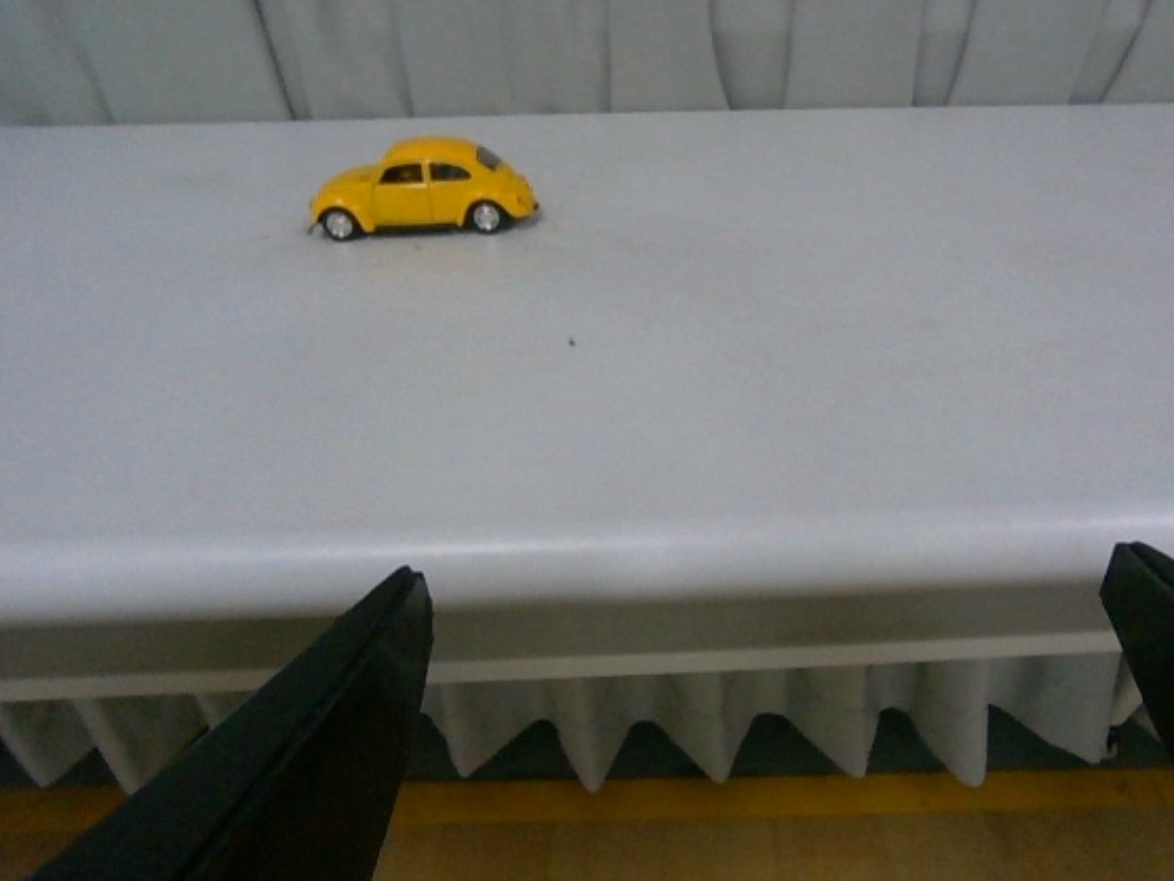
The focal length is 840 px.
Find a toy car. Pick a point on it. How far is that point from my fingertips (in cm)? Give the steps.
Where the fingertips would meet: at (730, 573), depth ≈ 10.0 cm
Toy car: at (437, 180), depth ≈ 45.4 cm
Forward = object depth - fingertip depth = 45.4 - 10.0 = 35.4 cm
Right of the fingertips ≈ -13.1 cm
Down from the fingertips ≈ -13.4 cm
Total distance = √(forward² + right² + down²) = √(35.4² + (-13.1)² + (-13.4)²) = 40.1 cm
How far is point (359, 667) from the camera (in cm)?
8.3
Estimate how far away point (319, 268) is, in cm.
43.7
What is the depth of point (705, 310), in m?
0.387
